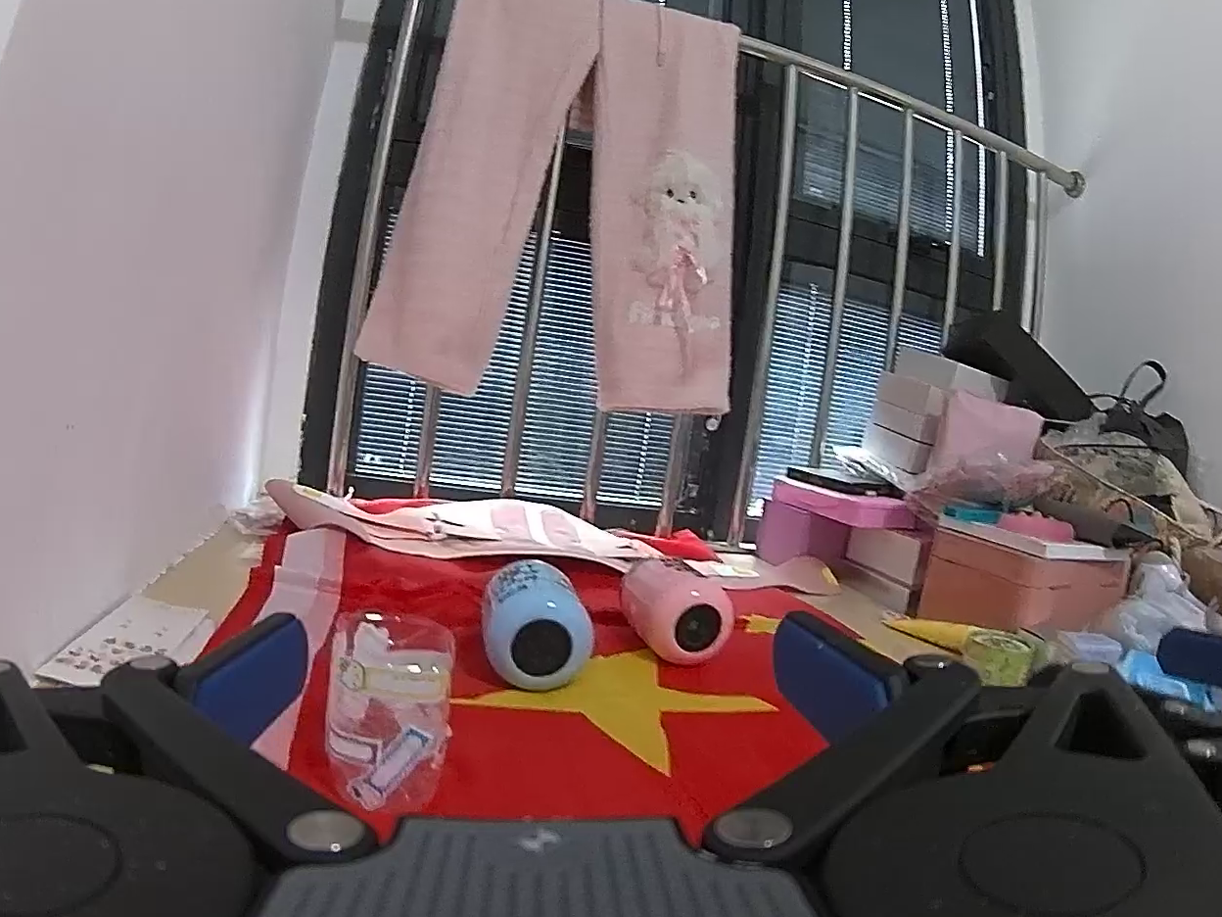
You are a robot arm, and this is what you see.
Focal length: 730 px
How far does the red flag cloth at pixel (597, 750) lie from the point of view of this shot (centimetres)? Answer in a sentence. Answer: The red flag cloth at pixel (597, 750) is at a depth of 44.4 centimetres.
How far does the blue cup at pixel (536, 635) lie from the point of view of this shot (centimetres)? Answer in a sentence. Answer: The blue cup at pixel (536, 635) is at a depth of 52.4 centimetres.
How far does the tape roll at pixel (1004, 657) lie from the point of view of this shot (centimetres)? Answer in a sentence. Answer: The tape roll at pixel (1004, 657) is at a depth of 61.1 centimetres.
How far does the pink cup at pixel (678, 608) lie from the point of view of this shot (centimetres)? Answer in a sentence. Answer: The pink cup at pixel (678, 608) is at a depth of 61.3 centimetres.
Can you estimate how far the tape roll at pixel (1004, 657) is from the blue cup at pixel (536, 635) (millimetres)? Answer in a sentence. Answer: The real-world distance between the blue cup at pixel (536, 635) and the tape roll at pixel (1004, 657) is approximately 486 millimetres.
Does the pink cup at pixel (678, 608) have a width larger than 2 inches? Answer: Yes
